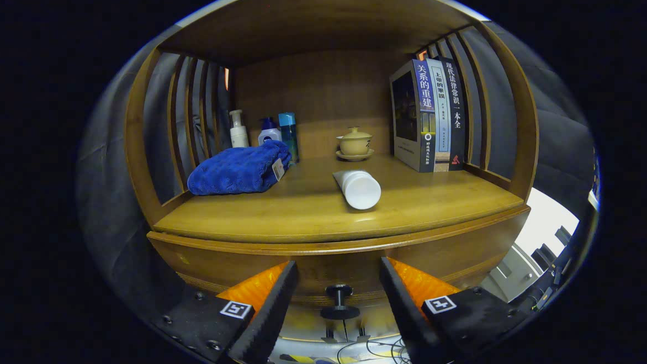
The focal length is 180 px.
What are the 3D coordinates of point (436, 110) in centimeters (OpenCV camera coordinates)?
(19.1, -14.7, 24.4)

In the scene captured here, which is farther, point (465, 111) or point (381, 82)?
point (381, 82)

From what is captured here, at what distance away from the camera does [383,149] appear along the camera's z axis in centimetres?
48.9

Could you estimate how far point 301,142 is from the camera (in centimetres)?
49.9

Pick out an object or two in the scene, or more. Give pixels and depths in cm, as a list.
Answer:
- wooden countertop [309,213]: 18.8 cm
- folded blue towel [238,175]: 25.7 cm
- white tube [358,188]: 17.8 cm
- lidded teacup [355,143]: 38.8 cm

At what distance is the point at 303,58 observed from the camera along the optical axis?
1.311 ft

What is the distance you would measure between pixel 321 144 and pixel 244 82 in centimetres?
33.9

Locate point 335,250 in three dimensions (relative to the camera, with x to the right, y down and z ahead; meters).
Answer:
(0.009, 0.061, 0.131)

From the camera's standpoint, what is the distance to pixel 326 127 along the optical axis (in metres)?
0.477

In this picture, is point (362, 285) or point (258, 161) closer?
point (362, 285)

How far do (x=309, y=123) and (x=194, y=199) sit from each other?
14.18 inches

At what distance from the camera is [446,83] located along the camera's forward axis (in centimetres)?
22.1

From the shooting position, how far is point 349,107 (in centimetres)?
45.1

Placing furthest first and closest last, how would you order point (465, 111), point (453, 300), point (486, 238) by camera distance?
point (465, 111), point (486, 238), point (453, 300)

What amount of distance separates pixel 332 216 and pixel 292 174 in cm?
19.6

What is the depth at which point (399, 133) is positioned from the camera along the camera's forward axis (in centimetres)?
37.6

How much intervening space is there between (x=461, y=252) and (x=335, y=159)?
37.1 cm

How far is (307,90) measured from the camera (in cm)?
43.9
